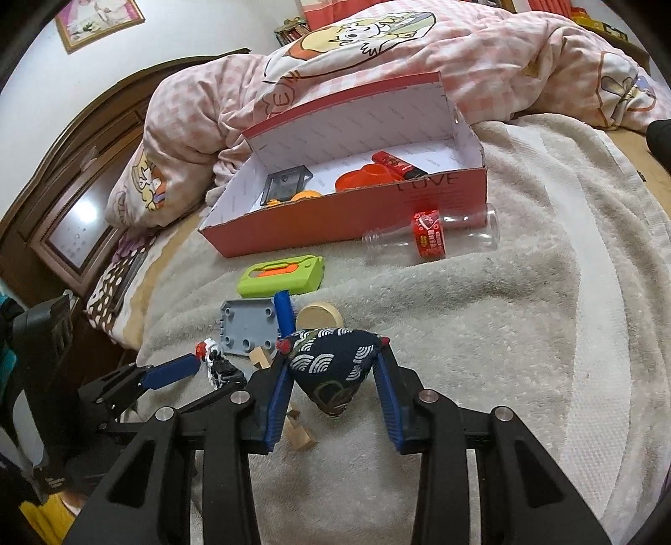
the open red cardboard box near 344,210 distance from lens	7 inches
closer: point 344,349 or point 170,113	point 344,349
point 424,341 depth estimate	6 inches
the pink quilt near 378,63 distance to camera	10 inches
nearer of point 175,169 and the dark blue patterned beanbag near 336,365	the dark blue patterned beanbag near 336,365
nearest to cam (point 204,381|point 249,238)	point 204,381
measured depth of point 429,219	6 inches
